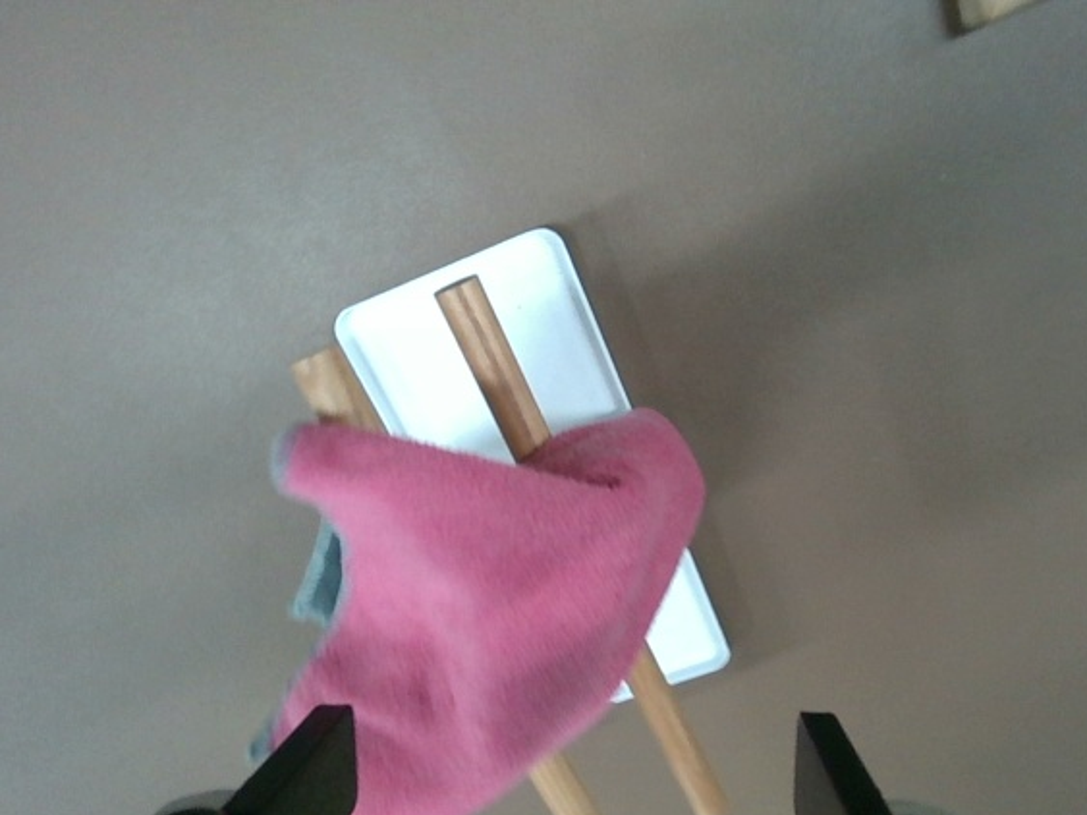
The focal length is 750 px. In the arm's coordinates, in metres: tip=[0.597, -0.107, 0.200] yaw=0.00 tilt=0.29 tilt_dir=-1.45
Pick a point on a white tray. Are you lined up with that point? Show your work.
White tray: pixel (396, 338)
Going straight down, the gripper lands at: (579, 638)
Error right in the image: about -0.081 m
Error up in the image: about 0.055 m
Image right, in the arm's axes = (cos(yaw), sin(yaw)) = (cos(0.00), sin(0.00)) = (1.000, 0.000)
Image up, in the arm's axes = (-sin(yaw), cos(yaw)) = (0.000, 1.000)
Move = error right * image right + error up * image up = -0.081 * (1.000, 0.000) + 0.055 * (0.000, 1.000) = (-0.081, 0.055) m
Goal = tip + move = (0.597, -0.107) + (-0.081, 0.055) = (0.516, -0.052) m
Distance to move = sqrt((-0.081)^2 + 0.055^2) = 0.098 m
Lined up (within 0.02 m)? 0.098 >= 0.02, so no
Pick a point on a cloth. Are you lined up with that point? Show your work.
Cloth: pixel (504, 588)
Going straight down, the gripper lands at: (579, 638)
Error right in the image: about -0.019 m
Error up in the image: about 0.019 m
Image right, in the arm's axes = (cos(yaw), sin(yaw)) = (cos(0.00), sin(0.00)) = (1.000, 0.000)
Image up, in the arm's axes = (-sin(yaw), cos(yaw)) = (0.000, 1.000)
Move = error right * image right + error up * image up = -0.019 * (1.000, 0.000) + 0.019 * (0.000, 1.000) = (-0.019, 0.019) m
Goal = tip + move = (0.597, -0.107) + (-0.019, 0.019) = (0.578, -0.088) m
Distance to move = sqrt((-0.019)^2 + 0.019^2) = 0.027 m
Lined up (within 0.02 m)? 0.027 >= 0.02, so no
